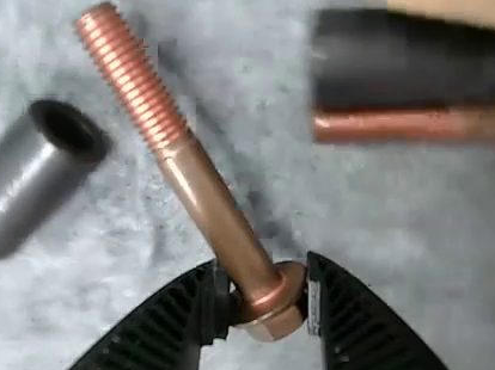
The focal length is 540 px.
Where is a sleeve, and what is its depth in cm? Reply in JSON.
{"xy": [24, 180], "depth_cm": 12.5}
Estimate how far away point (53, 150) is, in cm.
12.2
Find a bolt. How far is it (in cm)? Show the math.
Pixel: (178, 161)
Edges: (104, 2), (293, 330)
Span in the image = sqrt((293 - 104)^2 + (330 - 2)^2) = 379 px
True span ≈ 8.0 cm
Distance from the camera = focal length * true span / span in the image = 540 * 8.0 / 379 = 11.4 cm
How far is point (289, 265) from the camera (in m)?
0.129
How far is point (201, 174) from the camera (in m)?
0.112
